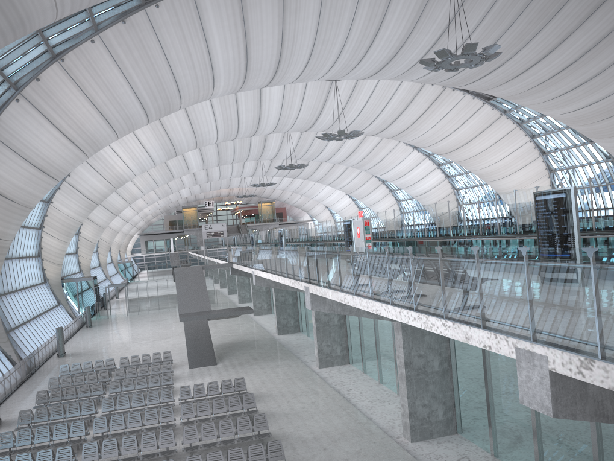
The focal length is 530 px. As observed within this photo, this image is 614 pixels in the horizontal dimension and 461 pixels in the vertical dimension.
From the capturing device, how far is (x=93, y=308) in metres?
50.8

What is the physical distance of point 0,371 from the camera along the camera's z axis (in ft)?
87.9

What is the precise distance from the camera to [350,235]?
2208cm

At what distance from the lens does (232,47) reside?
2840cm

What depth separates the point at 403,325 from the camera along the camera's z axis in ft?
52.7

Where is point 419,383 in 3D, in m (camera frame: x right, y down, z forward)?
(3.39, 4.61, 16.14)

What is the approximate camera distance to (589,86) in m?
36.4

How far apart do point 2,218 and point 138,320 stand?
864 inches

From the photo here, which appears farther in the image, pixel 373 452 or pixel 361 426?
pixel 361 426

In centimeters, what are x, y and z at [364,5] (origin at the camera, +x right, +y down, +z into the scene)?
(308, -1200, 2849)

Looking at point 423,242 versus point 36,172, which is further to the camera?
point 36,172

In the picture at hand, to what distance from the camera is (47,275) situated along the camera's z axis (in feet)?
148

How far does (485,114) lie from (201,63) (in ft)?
104

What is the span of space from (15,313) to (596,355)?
36798 millimetres

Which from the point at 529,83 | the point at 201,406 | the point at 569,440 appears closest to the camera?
the point at 569,440

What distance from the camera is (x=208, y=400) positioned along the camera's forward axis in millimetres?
20827

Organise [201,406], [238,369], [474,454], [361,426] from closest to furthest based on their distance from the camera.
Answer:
1. [474,454]
2. [361,426]
3. [201,406]
4. [238,369]

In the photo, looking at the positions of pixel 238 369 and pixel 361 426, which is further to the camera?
pixel 238 369

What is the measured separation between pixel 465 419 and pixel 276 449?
226 inches

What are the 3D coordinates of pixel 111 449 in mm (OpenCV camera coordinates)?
(-5684, 6377, 15559)

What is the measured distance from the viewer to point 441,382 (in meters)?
16.3

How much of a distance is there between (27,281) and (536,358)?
41315mm

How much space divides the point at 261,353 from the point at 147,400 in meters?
10.1
